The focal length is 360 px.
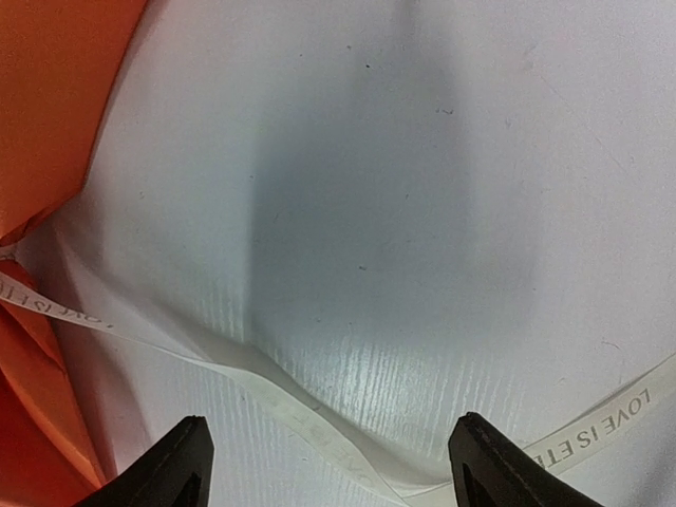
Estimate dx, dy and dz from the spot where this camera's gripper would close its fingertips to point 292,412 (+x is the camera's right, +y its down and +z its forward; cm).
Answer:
(-2.1, 2.8, 7.5)

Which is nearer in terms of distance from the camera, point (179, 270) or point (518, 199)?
point (518, 199)

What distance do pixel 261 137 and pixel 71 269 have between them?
0.473 ft

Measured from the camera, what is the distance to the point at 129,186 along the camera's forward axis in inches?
6.77

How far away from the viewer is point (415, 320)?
156mm

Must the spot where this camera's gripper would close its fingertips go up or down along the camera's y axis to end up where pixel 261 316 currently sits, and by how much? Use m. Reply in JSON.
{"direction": "up", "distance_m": 0.022}

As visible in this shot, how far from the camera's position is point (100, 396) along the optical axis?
0.190 metres

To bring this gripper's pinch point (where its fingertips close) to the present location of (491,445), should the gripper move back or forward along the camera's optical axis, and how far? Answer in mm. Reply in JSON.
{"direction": "back", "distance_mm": 20}

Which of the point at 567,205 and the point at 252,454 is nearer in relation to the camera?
the point at 567,205

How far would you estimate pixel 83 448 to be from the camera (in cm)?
14.2

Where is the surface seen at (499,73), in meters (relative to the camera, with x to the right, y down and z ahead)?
(0.077, -0.082, 0.139)

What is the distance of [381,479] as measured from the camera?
166mm

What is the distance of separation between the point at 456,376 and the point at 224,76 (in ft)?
0.593

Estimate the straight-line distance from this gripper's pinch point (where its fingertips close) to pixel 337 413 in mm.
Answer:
76

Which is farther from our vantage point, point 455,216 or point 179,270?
point 179,270

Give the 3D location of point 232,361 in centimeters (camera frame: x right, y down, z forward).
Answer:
(-4.8, 5.4, 17.1)

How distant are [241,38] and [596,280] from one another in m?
0.208

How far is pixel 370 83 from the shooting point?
14.9 centimetres

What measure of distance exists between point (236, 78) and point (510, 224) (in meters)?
0.144

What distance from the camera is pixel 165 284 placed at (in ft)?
0.569

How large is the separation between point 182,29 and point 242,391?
0.195 metres

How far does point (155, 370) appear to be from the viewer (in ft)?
0.590

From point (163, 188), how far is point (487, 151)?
6.10 inches

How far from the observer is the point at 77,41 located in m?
0.120

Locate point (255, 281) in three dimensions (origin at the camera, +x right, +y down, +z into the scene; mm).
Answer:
(-35, 13, 165)
